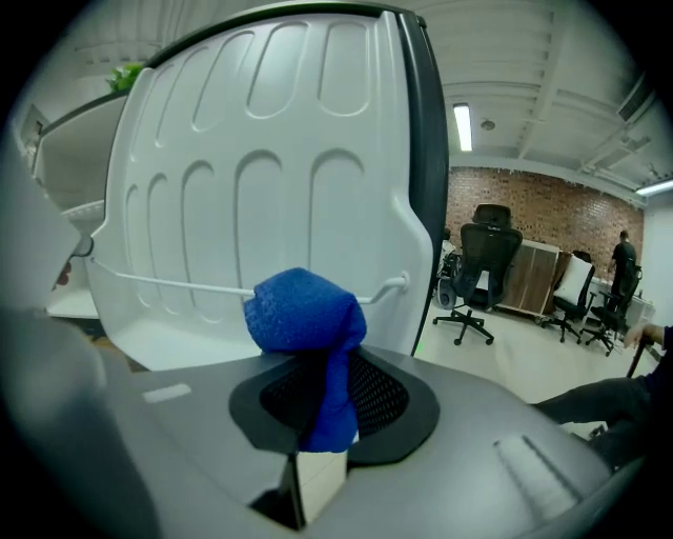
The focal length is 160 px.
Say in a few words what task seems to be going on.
wiping the inside of a fridge door

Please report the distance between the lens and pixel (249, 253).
11.3 cm

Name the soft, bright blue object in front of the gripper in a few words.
a blue cloth

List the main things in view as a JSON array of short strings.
["blue cloth", "white fridge door", "white rail", "office chairs", "wooden cabinet", "brick wall", "ceiling lights", "people", "green plant", "gripper"]

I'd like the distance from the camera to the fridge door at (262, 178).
10.0 cm

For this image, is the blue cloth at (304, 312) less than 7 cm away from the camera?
no

